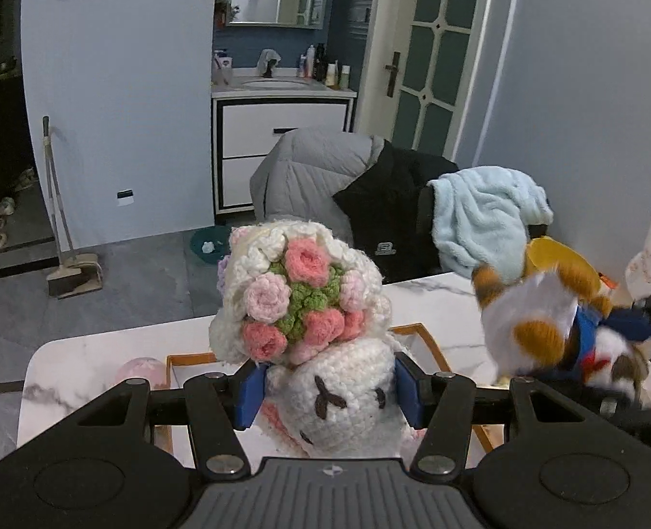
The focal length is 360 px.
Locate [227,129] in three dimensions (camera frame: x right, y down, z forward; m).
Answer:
(-0.490, -0.675, 1.672)

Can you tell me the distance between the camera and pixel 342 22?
180.3 cm

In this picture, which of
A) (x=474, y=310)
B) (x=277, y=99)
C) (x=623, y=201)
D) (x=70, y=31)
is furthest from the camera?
(x=277, y=99)

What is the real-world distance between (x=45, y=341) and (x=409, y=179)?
5.211 ft

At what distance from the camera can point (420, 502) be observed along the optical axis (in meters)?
0.049

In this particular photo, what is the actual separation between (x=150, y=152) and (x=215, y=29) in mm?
847

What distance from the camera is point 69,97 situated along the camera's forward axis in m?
1.170

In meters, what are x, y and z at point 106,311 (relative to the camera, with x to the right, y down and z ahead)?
(-1.003, 0.206, 1.429)

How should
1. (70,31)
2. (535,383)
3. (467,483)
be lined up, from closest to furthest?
(467,483)
(535,383)
(70,31)

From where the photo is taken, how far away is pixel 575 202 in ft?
2.711

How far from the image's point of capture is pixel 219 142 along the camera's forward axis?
5.566ft

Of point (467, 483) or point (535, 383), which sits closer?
point (467, 483)

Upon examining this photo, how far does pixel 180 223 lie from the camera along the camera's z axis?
6.046ft

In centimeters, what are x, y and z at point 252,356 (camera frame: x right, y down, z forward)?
(-2.6, 3.3, 12.4)

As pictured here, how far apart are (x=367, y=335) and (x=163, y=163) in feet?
5.741

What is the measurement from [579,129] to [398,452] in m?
1.024

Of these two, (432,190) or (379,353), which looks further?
(432,190)

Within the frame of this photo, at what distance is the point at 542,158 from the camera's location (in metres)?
0.907

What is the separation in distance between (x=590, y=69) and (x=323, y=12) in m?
1.766

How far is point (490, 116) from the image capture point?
41.83 inches

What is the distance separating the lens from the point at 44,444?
0.052m

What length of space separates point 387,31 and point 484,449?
1.844m

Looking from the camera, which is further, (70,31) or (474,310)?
(70,31)
